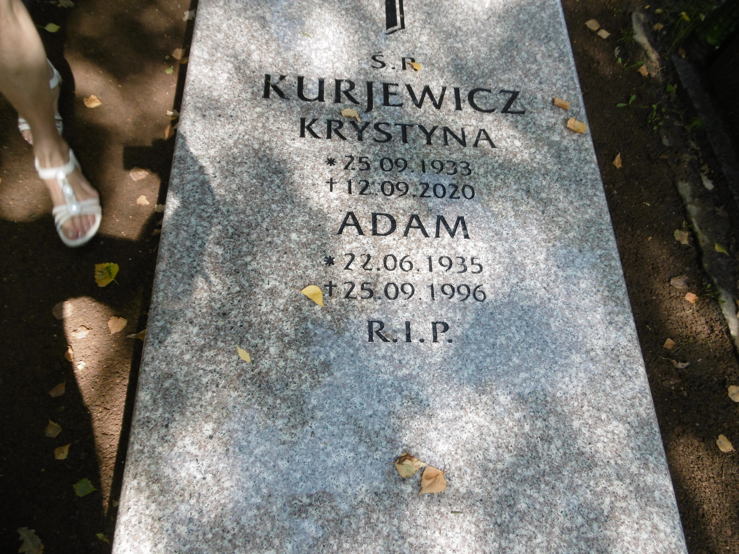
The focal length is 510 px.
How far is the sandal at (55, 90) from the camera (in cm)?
124.0
